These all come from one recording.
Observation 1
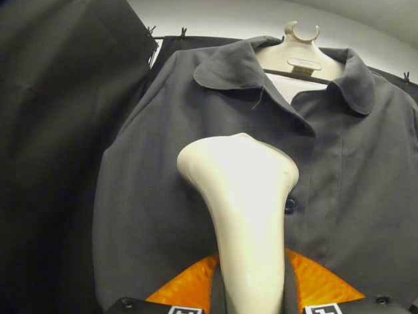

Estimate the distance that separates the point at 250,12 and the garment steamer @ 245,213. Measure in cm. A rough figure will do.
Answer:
238 centimeters
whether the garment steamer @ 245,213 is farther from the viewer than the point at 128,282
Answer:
nope
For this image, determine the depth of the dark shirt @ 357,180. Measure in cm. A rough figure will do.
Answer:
20 centimeters
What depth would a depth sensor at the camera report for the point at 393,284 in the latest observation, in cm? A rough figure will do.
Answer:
14 centimeters
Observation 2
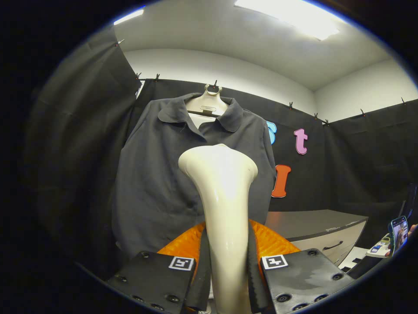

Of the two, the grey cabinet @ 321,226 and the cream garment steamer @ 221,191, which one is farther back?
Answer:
the grey cabinet
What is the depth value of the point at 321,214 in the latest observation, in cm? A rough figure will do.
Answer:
50 centimeters
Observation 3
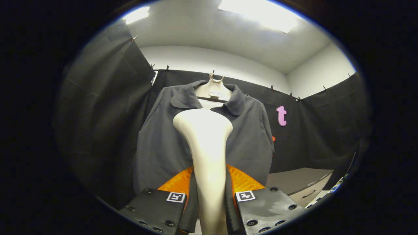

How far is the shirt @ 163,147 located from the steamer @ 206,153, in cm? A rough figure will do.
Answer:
21 centimeters
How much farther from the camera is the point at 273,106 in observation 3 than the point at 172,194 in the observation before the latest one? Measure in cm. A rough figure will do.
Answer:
82 centimeters
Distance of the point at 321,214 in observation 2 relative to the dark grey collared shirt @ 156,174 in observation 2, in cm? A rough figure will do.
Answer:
76 centimeters
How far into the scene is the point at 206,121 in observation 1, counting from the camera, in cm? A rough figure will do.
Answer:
25 centimeters
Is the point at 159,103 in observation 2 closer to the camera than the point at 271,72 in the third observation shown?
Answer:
yep
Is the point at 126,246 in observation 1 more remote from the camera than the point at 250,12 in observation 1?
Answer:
nope
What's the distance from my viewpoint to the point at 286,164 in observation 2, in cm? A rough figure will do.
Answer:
112 centimeters
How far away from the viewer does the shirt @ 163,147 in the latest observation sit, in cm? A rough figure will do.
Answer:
27 centimeters
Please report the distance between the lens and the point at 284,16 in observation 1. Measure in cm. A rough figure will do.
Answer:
168 centimeters
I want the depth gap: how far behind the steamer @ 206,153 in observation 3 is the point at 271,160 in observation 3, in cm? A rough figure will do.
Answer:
19 centimeters
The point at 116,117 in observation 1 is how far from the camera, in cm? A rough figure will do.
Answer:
87 centimeters
